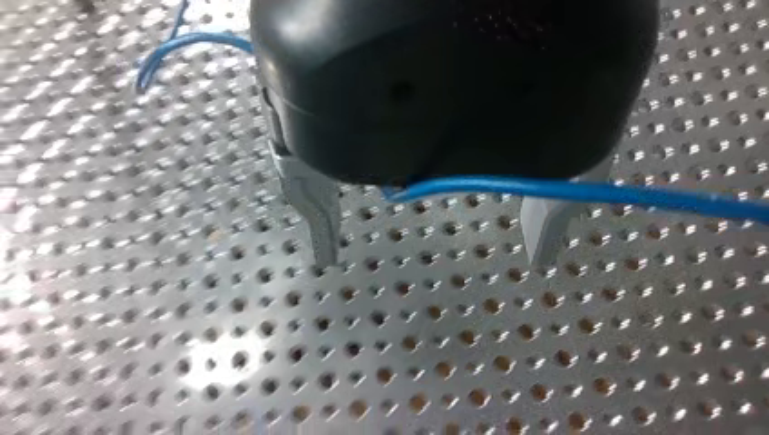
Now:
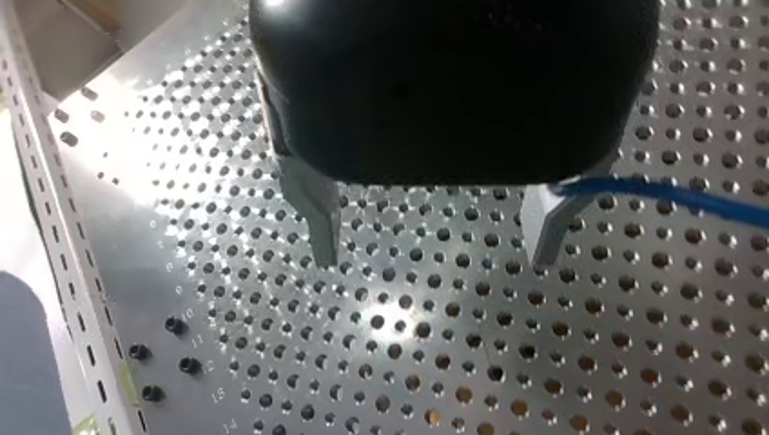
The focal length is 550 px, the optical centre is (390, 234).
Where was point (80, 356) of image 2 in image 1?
out of view
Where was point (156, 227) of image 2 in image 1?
out of view
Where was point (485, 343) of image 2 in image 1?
[305, 356]
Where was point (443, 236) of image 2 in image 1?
[236, 255]
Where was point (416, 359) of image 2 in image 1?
[235, 397]
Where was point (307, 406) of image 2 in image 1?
out of view
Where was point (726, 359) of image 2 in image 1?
[527, 306]
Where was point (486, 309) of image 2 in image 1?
[299, 320]
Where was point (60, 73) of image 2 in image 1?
out of view
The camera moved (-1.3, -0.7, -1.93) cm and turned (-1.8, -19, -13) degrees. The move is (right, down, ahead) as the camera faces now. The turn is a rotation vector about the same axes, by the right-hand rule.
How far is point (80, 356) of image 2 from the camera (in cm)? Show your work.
Match in image 1: out of view, so can't triangulate
Depth ≈ 67.4 cm
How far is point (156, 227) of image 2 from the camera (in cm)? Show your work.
Match in image 1: out of view, so can't triangulate
Depth ≈ 39.6 cm
